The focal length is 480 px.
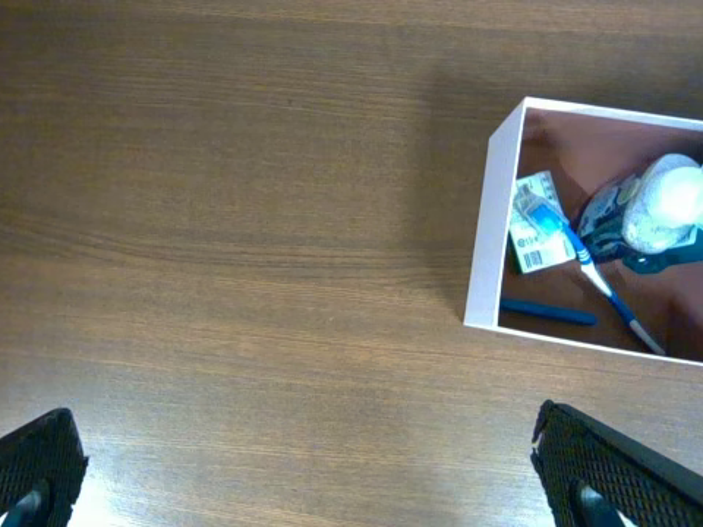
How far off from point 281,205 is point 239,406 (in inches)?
7.95

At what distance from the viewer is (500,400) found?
46.1 centimetres

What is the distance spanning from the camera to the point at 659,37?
0.503 m

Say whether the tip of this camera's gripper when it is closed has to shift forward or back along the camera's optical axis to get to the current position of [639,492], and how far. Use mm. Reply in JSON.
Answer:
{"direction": "back", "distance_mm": 25}

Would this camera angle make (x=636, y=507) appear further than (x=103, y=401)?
No

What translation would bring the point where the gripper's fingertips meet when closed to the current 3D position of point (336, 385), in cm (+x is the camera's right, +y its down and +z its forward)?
(-0.7, 8.4, 36.4)

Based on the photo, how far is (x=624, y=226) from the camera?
1.257ft

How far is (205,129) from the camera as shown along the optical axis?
19.06 inches

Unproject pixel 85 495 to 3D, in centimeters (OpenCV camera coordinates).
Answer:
(-26.0, 22.7, 44.2)

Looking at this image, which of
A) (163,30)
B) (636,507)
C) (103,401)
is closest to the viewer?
(636,507)

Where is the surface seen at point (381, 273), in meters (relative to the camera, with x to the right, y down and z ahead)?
(0.028, 0.009, 0.471)

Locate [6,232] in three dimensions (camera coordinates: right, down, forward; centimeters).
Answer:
(-36.1, -3.3, 46.9)

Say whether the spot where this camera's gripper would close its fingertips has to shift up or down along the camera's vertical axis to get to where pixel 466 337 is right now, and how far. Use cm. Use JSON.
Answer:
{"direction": "down", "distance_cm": 3.7}

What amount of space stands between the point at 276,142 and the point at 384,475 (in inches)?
13.51

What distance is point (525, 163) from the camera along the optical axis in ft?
1.581

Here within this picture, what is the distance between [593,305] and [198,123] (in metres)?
0.432

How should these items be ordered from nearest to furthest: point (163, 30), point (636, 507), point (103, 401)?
point (636, 507)
point (103, 401)
point (163, 30)

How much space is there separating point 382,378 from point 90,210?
34.4 centimetres

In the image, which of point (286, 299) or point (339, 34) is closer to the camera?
point (286, 299)

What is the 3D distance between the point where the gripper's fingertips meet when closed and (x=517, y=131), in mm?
359

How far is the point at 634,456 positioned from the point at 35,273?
0.538 meters

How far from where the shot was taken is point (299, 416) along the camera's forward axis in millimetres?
455

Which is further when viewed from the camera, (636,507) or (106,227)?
(106,227)

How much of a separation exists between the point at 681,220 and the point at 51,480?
1.303 feet

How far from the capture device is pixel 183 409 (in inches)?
17.84

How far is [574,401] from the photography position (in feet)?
1.517

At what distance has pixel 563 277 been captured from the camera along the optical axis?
0.471 meters
